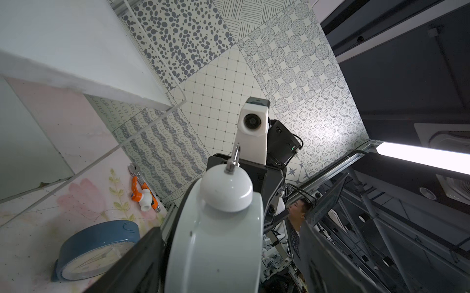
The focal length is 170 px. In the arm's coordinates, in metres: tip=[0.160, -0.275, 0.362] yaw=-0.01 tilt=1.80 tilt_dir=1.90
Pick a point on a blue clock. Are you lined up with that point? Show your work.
Blue clock: pixel (92, 250)
Spot straight below the gripper: (231, 235)
Offset right in the image ≈ -0.031 m
Offset up in the image ≈ 0.168 m, after correcting for the viewing angle (in raw pixels, the point is below the landing spot)
Image right, in the arm's axes = (cos(yaw), sin(yaw)) = (cos(-0.01), sin(-0.01)) = (1.000, -0.010)
Image up, in the arm's axes = (-sin(yaw), cos(yaw)) = (0.010, 1.000)
Move = offset right × image right + offset up × image up = -0.031 × (1.000, -0.010) + 0.168 × (0.010, 1.000) = (-0.029, 0.168) m
Target = tip + move = (0.160, -0.275) + (-0.029, 0.168) = (0.131, -0.107) m
Distance to move = √((-0.029)² + 0.168²) = 0.170 m
Lined up (within 0.02 m)? 0.170 ≥ 0.02, so no
